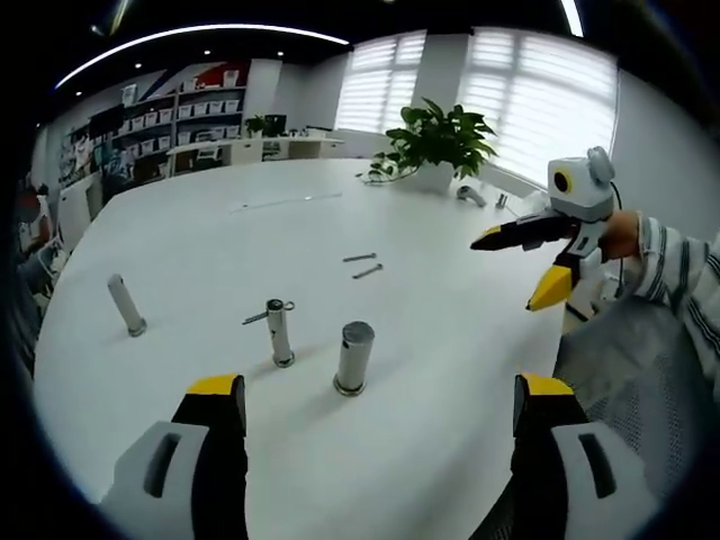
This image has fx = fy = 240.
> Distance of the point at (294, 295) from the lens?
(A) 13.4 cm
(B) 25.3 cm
B
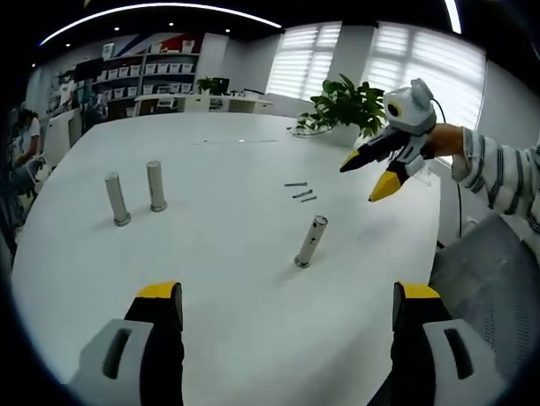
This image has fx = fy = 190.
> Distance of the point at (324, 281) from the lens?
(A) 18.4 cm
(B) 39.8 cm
A
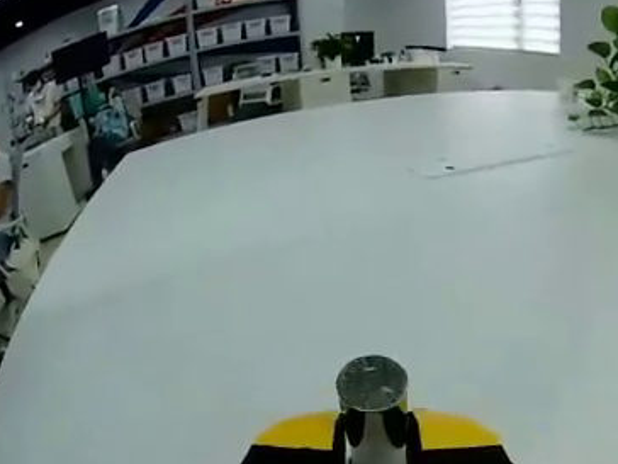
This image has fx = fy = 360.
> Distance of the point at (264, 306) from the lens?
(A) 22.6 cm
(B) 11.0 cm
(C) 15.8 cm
A
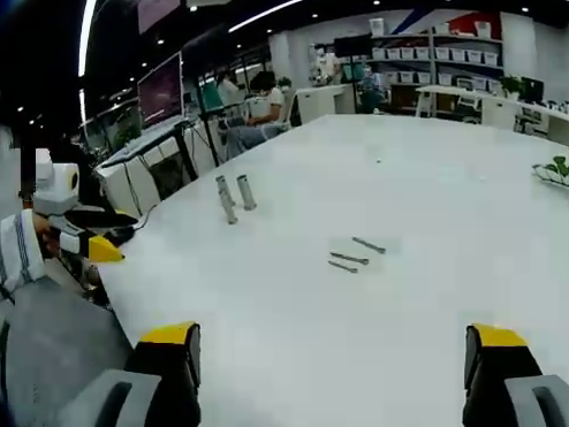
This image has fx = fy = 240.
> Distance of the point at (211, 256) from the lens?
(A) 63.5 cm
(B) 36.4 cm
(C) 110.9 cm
B
